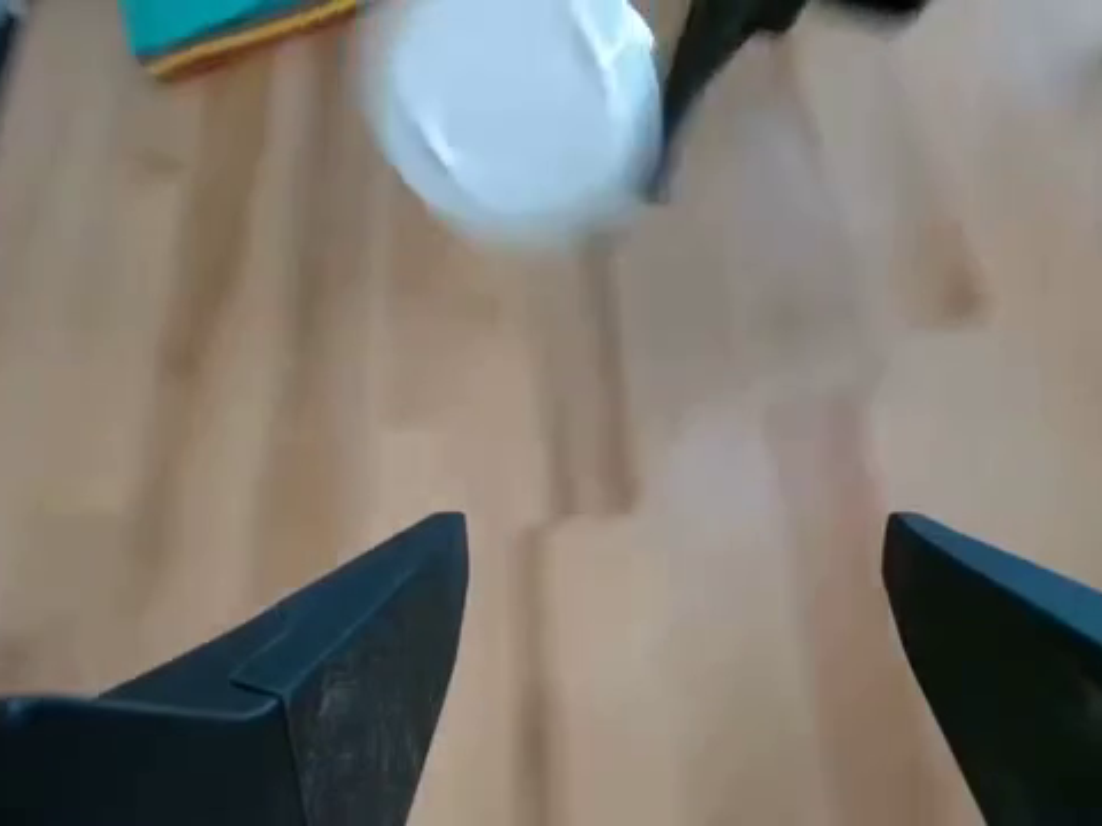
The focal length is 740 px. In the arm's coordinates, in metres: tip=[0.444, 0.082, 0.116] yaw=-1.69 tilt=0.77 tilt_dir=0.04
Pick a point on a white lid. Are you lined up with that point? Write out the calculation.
White lid: pixel (464, 76)
Spot straight below the gripper: (709, 636)
Error right in the picture ≈ -0.042 m
Error up in the picture ≈ 0.102 m
Picture right, in the arm's axes = (cos(yaw), sin(yaw)) = (cos(-1.69), sin(-1.69)) = (-0.119, -0.993)
Picture up, in the arm's axes = (-sin(yaw), cos(yaw)) = (0.993, -0.119)
Move = error right × picture right + error up × picture up = -0.042 × (-0.119, -0.993) + 0.102 × (0.993, -0.119) = (0.106, 0.030) m
Target = tip + move = (0.444, 0.082) + (0.106, 0.030) = (0.550, 0.112) m
Length of the move = √(0.106² + 0.030²) = 0.110 m
Lined up (within 0.02 m)? 0.110 ≥ 0.02, so no
